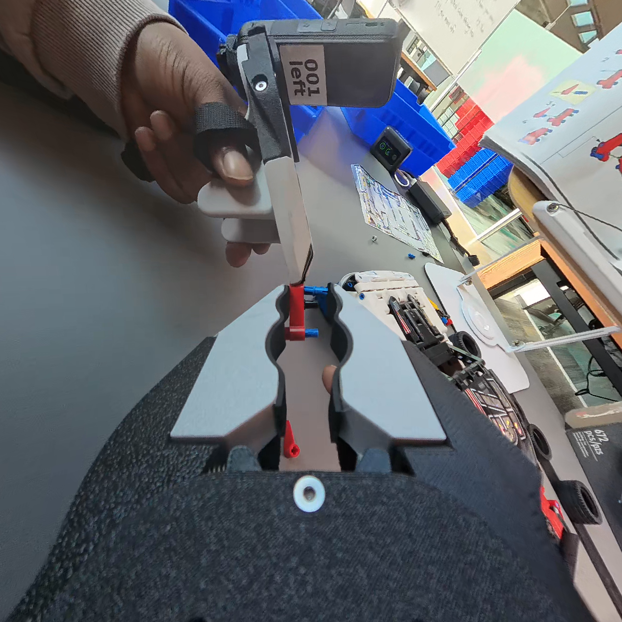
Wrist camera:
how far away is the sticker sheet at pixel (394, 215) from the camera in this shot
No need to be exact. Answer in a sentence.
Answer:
It's roughly 19 inches from the lens.
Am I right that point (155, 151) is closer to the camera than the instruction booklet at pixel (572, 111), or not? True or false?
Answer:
True.
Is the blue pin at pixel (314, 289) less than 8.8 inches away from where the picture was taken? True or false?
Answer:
True.
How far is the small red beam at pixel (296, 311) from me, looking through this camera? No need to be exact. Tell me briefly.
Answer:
Roughly 5 inches.
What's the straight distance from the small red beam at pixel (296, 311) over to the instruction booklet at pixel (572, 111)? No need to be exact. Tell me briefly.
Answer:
16 inches or so.
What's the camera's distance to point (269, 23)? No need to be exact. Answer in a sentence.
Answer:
That's 7 inches.
